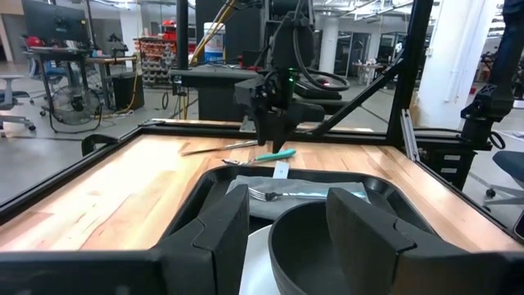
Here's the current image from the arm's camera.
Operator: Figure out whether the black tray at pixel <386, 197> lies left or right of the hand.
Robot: Horizontally, the black tray at pixel <386, 197> is offset from the gripper to the right.
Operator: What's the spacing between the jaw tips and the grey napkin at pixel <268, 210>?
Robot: From the fingertips, the distance to the grey napkin at pixel <268, 210> comes to 314 mm.
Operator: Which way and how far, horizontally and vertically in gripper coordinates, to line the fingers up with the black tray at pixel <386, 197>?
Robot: Aligning the claw with the black tray at pixel <386, 197> in the gripper frame takes 216 mm to the right and 193 mm down.
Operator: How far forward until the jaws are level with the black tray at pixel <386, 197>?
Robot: The fingertips would come level with the black tray at pixel <386, 197> after a forward move of 336 mm.
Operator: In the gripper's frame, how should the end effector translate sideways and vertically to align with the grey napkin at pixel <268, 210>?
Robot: To line the gripper up with the grey napkin at pixel <268, 210> in its own frame, it should move 5 mm to the left and 174 mm down.
